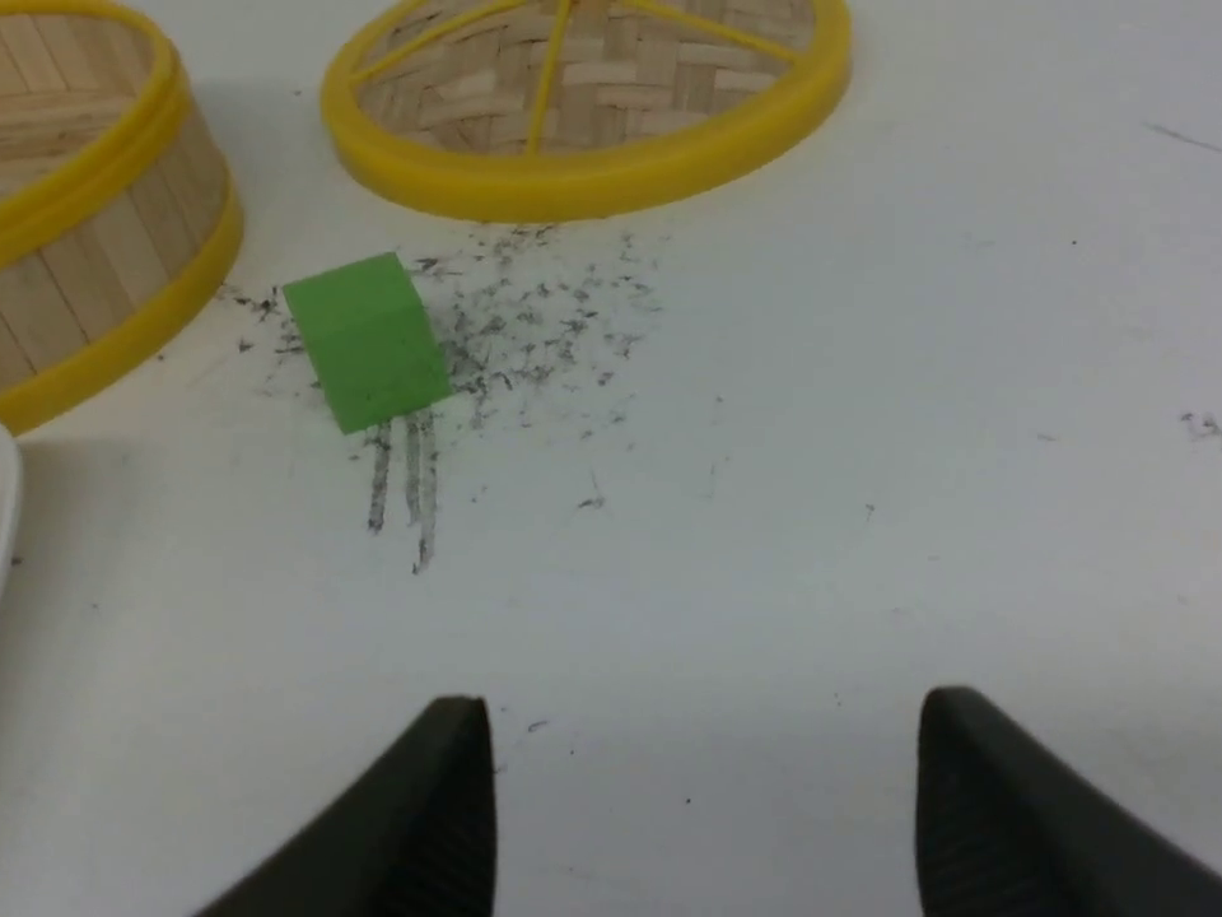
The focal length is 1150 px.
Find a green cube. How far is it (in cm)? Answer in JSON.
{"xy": [355, 303], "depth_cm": 33.1}
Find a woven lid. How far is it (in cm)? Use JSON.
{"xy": [661, 61], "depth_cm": 44.0}
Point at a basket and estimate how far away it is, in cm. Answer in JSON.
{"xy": [27, 208], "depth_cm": 33.8}
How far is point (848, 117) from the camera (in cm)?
44.6
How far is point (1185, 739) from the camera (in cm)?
23.7
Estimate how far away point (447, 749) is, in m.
0.101
